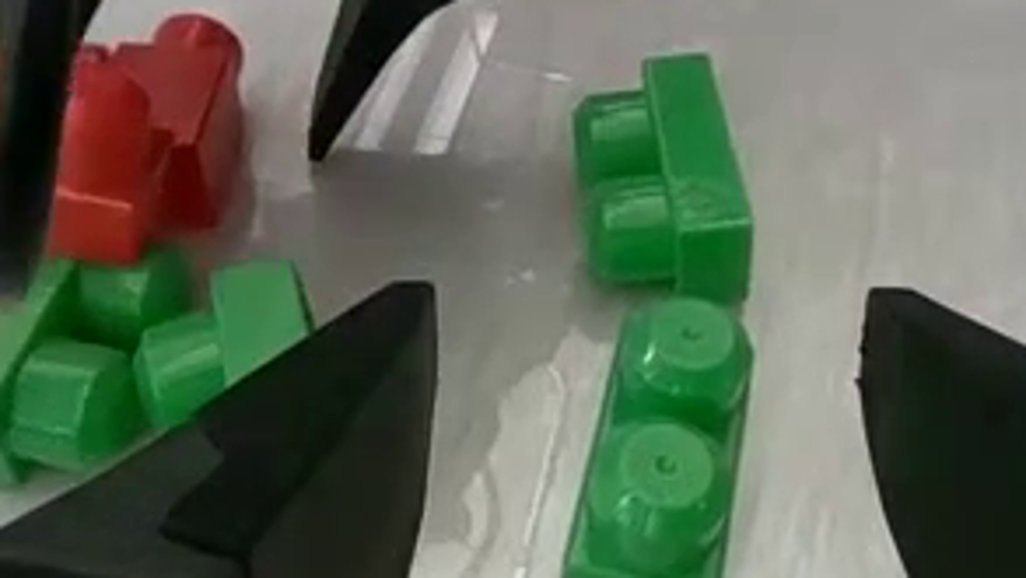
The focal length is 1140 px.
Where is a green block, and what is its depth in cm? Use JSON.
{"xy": [656, 155], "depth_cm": 30.7}
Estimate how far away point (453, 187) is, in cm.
32.7
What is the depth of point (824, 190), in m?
0.333
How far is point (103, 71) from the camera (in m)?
0.260
